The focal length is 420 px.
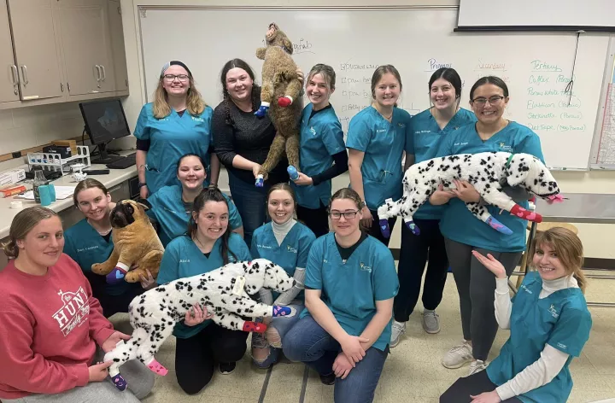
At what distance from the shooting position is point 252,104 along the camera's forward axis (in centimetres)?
255

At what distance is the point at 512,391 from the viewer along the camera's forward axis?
166 cm

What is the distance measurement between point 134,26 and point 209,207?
2.27 meters

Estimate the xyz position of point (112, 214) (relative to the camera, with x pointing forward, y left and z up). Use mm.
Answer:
(2092, 965, -65)

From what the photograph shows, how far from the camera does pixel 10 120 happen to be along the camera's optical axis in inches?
116

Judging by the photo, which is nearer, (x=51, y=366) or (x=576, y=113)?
(x=51, y=366)

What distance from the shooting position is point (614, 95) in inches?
126

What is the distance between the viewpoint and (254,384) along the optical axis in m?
2.20

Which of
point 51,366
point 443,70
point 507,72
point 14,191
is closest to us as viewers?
point 51,366

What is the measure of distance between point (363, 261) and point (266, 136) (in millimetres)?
1015

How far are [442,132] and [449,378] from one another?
1.30 meters

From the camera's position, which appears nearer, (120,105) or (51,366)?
(51,366)

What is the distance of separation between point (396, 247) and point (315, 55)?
176cm

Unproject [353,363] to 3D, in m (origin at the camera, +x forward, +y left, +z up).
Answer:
(1.90, -0.20, -0.73)

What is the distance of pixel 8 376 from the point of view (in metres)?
1.53

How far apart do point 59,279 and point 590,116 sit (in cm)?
368

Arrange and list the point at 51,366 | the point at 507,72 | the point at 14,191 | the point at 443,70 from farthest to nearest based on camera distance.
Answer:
the point at 507,72 → the point at 14,191 → the point at 443,70 → the point at 51,366

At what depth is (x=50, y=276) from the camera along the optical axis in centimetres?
169

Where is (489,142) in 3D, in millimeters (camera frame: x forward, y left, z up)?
(1983, -855, 278)

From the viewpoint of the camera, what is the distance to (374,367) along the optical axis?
1919 mm

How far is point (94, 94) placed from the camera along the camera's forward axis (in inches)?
129

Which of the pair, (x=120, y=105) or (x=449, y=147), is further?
(x=120, y=105)

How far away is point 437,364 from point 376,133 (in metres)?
1.33
